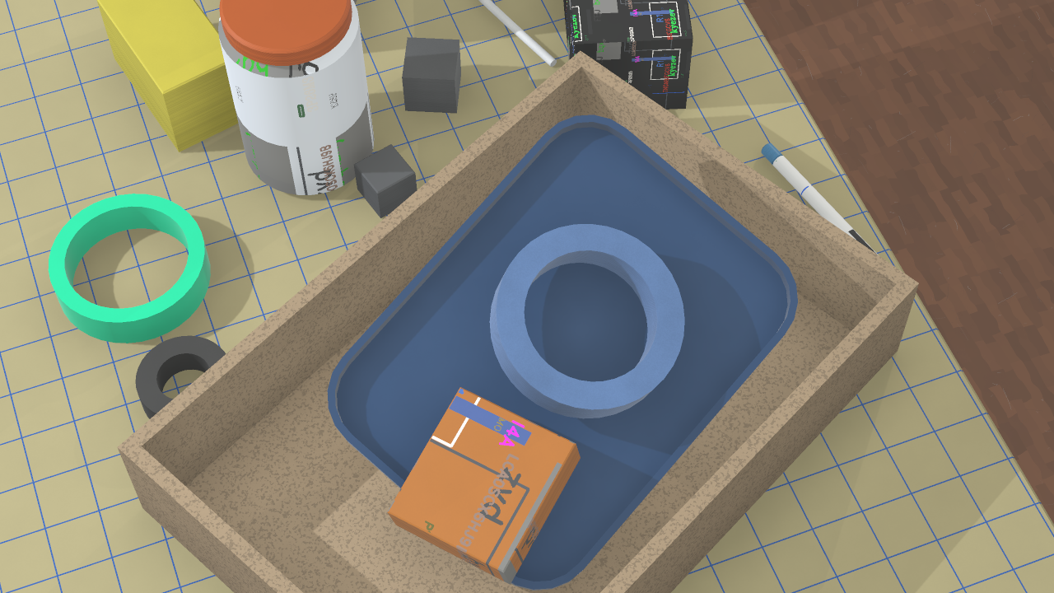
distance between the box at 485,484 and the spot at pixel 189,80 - 34.4 centimeters
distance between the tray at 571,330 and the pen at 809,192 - 21.1 centimeters
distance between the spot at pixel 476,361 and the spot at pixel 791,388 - 19.4 centimeters
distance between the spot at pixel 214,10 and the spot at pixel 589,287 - 38.1 centimeters
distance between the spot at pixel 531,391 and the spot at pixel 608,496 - 7.7 centimeters
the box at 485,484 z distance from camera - 98.6 centimeters
